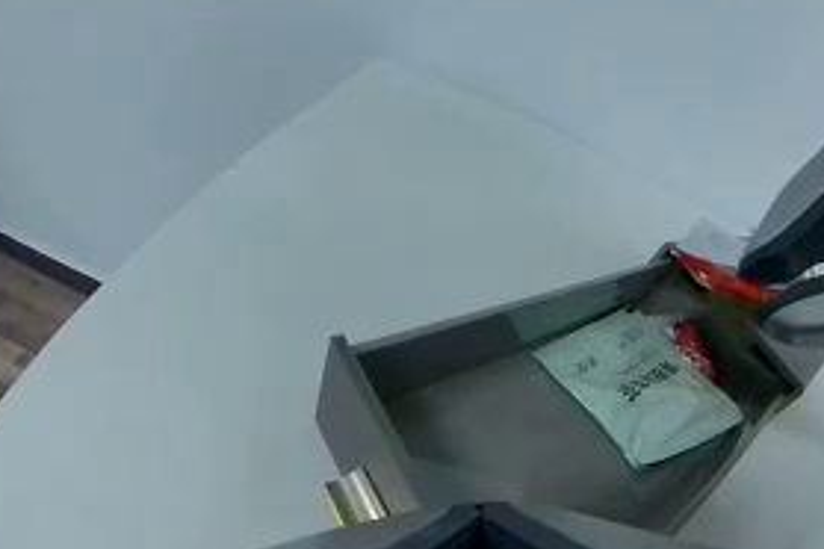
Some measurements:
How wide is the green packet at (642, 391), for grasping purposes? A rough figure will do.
86 mm
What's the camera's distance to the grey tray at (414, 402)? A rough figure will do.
188 mm
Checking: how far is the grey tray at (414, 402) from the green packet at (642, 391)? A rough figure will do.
121 mm
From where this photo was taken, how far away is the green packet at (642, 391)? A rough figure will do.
226 mm
